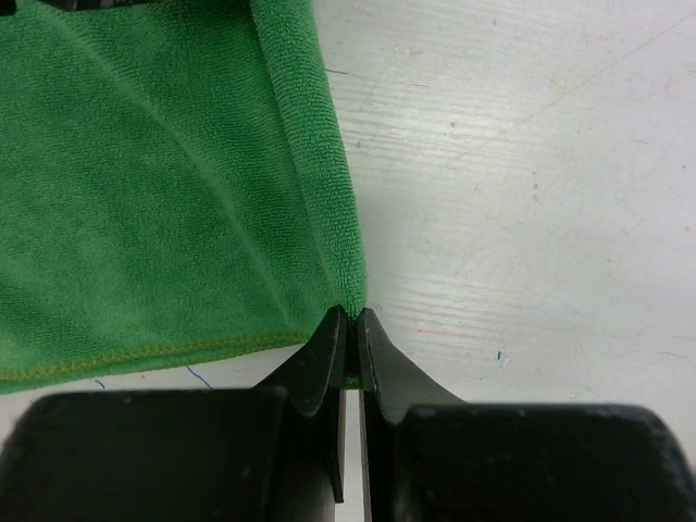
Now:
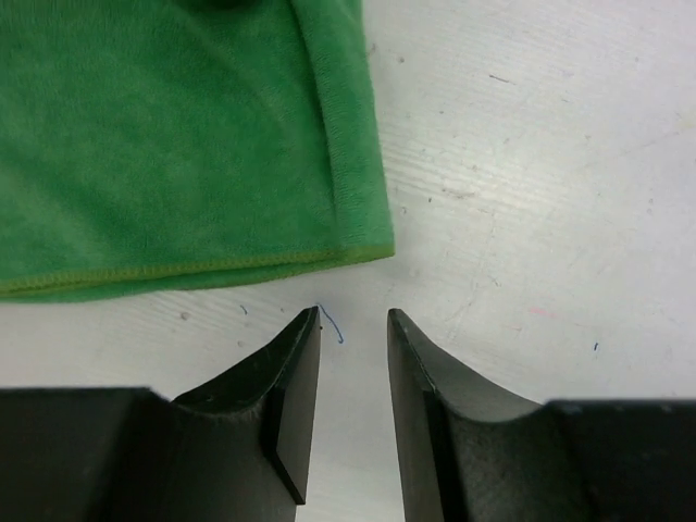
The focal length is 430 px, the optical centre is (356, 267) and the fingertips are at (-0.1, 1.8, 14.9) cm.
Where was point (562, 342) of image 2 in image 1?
[461, 357]
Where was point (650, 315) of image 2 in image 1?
[553, 313]
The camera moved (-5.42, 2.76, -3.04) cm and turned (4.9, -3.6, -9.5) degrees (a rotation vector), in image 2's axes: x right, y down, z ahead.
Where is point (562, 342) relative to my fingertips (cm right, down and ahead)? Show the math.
Same point in image 1: (461, 357)
Lens distortion: small
Without the rotation = (461, 357) rotated by (-4.9, 3.6, 9.5) degrees = (473, 417)
Parallax in x = 473 - 562 = -89 px
Pixels from centre = 473 - 356 = 117 px
Depth = (focal length · move right - pixels from centre · move ahead) / parallax = (430 · (-5.42) - 117 · (-3.04)) / (-89) = (-2330.6 - (-355.68)) / (-89) = -1974.92 / (-89) = 22.2 cm
Right of the camera = (x - centre x) · depth / focal length = (562 - 356) · 22.2 / 430 = 10.6 cm
Down from the camera = (y - centre y) · depth / focal length = (342 - 267) · 22.2 / 430 = 3.9 cm
From the fingertips = (right, down, depth) - fingertips = (10.6, 3.9, 22.2) - (-0.1, 1.8, 14.9) = (10.7, 2.1, 7.3) cm
Is that point where the fingertips would close? no
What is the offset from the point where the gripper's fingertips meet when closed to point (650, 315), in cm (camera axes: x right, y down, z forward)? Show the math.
Same point in image 1: (553, 313)
Lens distortion: small
Without the rotation = (553, 313) rotated by (-4.9, 3.6, 9.5) degrees = (576, 388)
Parallax in x = 576 - 650 = -74 px
Pixels from centre = 576 - 356 = 220 px
Depth = (focal length · move right - pixels from centre · move ahead) / parallax = (430 · (-5.42) - 220 · (-3.04)) / (-74) = (-2330.6 - (-668.8)) / (-74) = -1661.8 / (-74) = 22.5 cm
Right of the camera ≈ 15.7 cm
Down from the camera ≈ 2.5 cm
From the fingertips = (right, down, depth) - fingertips = (15.7, 2.5, 22.5) - (-0.1, 1.8, 14.9) = (15.8, 0.7, 7.6) cm
Is that point where the fingertips would close? no
